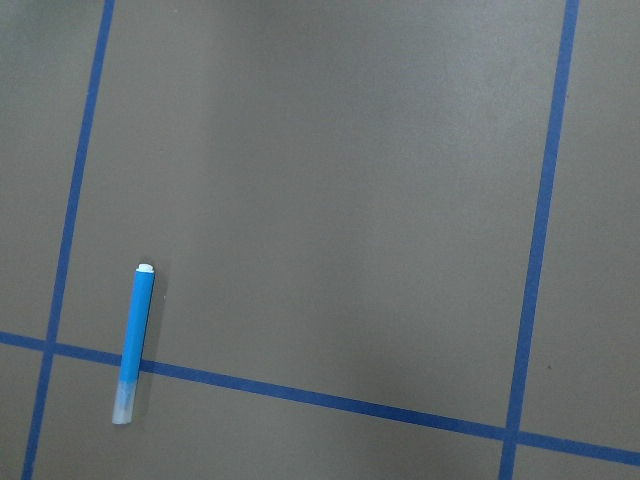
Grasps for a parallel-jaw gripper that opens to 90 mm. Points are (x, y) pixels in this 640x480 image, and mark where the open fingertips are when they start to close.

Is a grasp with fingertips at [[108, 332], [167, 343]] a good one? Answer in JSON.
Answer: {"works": true}

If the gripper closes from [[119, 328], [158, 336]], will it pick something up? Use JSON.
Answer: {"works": true}

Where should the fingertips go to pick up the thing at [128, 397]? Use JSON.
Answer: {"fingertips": [[117, 339], [156, 346]]}

